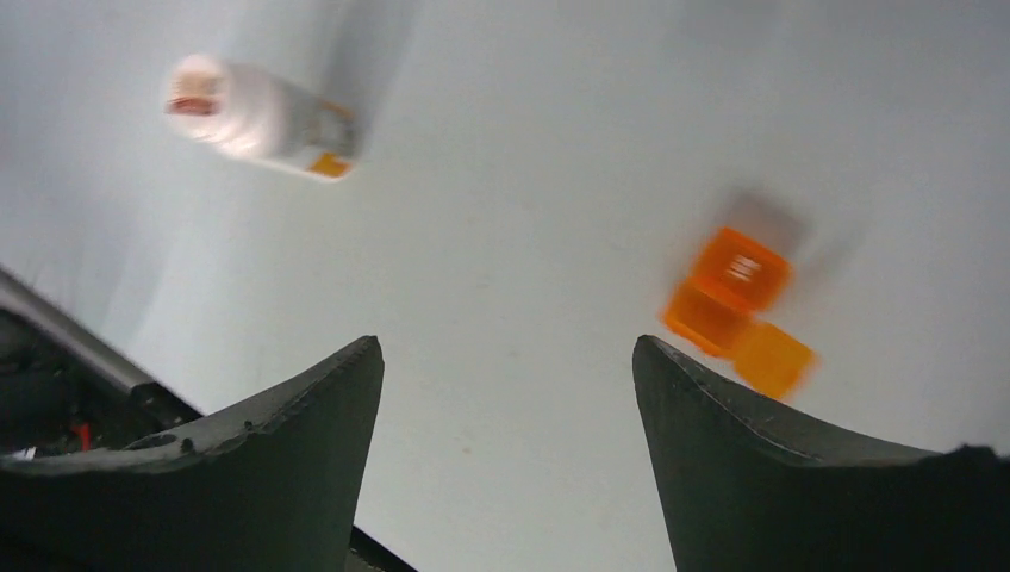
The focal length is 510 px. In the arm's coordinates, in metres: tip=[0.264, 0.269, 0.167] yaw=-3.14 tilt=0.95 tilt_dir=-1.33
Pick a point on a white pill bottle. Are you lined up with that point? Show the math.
White pill bottle: pixel (236, 107)
Where the gripper would land if lowered vertically: (592, 326)
Offset right in the picture ≈ -0.151 m
Offset up in the picture ≈ 0.105 m
Picture right, in the arm's axes = (cos(yaw), sin(yaw)) = (cos(-3.14), sin(-3.14)) = (-1.000, -0.002)
Picture up, in the arm's axes = (-sin(yaw), cos(yaw)) = (0.002, -1.000)
Move = offset right * picture right + offset up * picture up = -0.151 * (-1.000, -0.002) + 0.105 * (0.002, -1.000) = (0.151, -0.105) m
New position = tip + move = (0.264, 0.269) + (0.151, -0.105) = (0.415, 0.164) m
Length of the move = sqrt(0.151^2 + (-0.105)^2) = 0.184 m
Lined up (within 0.02 m)? 0.184 >= 0.02, so no
